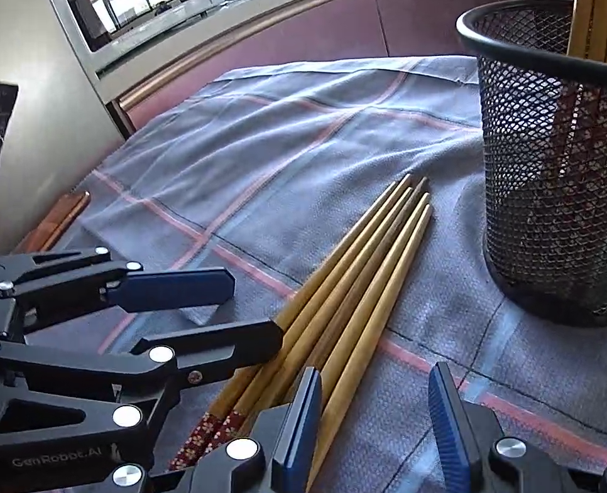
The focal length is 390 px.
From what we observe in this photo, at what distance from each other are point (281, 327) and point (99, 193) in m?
0.302

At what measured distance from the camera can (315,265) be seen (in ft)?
0.583

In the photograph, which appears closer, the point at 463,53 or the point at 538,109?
the point at 538,109

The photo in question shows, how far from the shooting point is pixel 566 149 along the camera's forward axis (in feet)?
0.253

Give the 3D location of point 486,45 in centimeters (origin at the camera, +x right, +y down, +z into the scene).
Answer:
(4.2, -5.1, 7.7)

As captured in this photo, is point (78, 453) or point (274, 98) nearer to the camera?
point (78, 453)

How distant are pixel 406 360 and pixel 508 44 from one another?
106 millimetres

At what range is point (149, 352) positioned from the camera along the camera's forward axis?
10.7 cm

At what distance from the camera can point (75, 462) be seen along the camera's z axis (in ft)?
0.230

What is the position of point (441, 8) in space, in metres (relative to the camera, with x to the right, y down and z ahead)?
(0.446, -0.873, 1.132)

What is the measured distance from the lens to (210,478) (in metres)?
0.067

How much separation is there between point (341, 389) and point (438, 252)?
0.071 m

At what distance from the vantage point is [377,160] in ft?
0.712

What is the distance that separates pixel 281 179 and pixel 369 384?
14.8cm

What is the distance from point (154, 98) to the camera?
1.945 feet

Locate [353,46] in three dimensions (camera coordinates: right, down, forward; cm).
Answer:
(10.7, -51.4, 88.6)

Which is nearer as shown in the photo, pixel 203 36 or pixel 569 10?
pixel 569 10

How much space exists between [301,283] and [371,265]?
3.3 centimetres

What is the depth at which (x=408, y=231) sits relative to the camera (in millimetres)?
167

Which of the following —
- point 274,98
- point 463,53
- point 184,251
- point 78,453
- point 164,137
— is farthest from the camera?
point 463,53

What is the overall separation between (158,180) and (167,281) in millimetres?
177

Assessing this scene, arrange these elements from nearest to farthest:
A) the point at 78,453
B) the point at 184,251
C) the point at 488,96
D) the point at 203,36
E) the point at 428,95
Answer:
the point at 78,453 < the point at 488,96 < the point at 184,251 < the point at 428,95 < the point at 203,36

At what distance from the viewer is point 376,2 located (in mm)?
889
